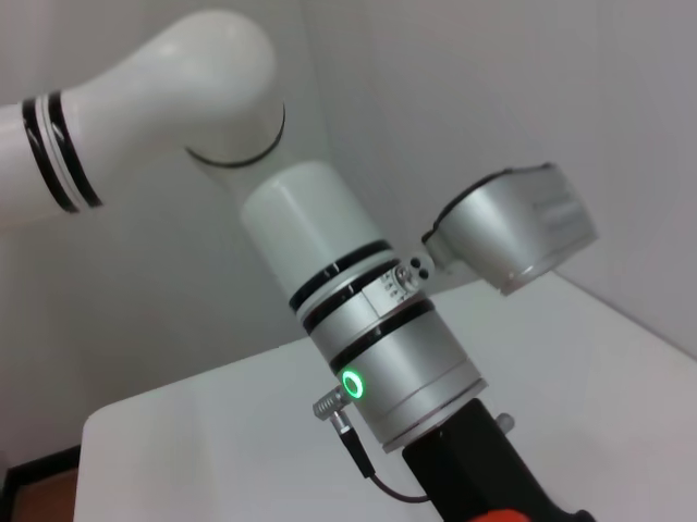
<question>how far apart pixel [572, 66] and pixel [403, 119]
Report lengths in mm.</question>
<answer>Around 448 mm.</answer>
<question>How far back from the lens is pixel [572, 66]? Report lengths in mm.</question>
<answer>I'd say 663 mm.</answer>
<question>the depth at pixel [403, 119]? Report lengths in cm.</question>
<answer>I'd estimate 108.7 cm.</answer>
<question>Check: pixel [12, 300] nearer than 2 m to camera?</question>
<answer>Yes.</answer>
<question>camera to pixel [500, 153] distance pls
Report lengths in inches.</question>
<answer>It's roughly 33.0 in from the lens.</answer>
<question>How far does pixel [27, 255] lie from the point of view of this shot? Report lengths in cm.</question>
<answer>I'd say 150.4 cm.</answer>
